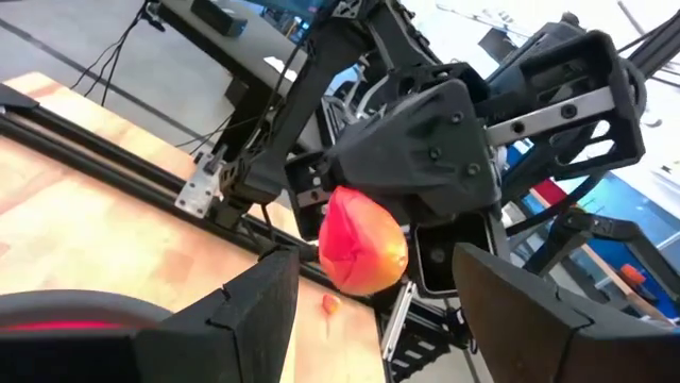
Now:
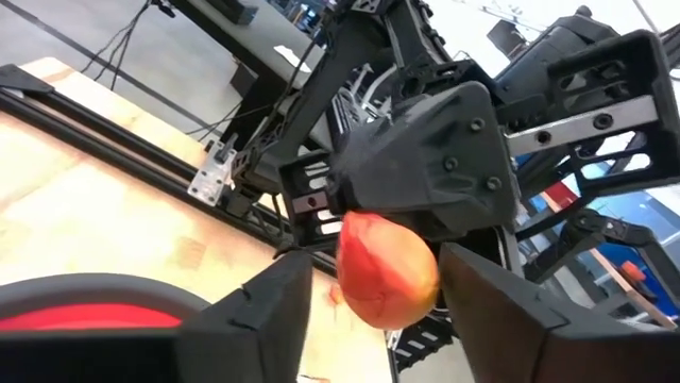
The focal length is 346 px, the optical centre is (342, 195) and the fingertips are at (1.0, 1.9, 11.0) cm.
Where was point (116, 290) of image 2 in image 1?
[91, 308]
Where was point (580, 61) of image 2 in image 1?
[547, 58]
